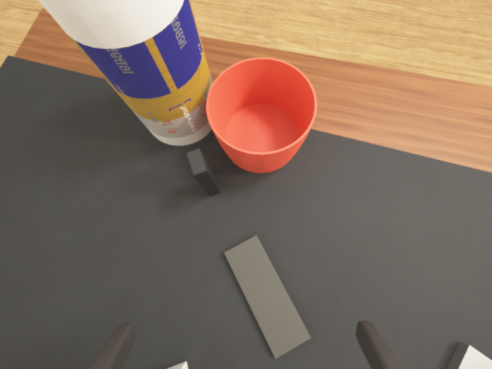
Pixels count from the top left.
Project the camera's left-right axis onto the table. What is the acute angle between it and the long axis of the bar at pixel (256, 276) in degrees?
62
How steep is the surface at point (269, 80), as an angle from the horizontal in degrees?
85
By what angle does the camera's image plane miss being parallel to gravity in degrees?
74
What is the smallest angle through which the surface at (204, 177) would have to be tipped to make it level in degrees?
90
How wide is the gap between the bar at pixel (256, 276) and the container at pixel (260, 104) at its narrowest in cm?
5.0
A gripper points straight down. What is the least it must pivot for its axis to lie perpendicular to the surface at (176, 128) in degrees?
90
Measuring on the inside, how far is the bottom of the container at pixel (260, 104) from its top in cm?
4.8
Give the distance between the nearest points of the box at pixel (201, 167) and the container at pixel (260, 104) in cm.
1.5
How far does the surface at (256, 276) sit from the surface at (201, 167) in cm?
9.0
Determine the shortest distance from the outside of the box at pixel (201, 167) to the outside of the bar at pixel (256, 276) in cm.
4.3
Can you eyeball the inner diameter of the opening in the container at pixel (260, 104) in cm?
7.1
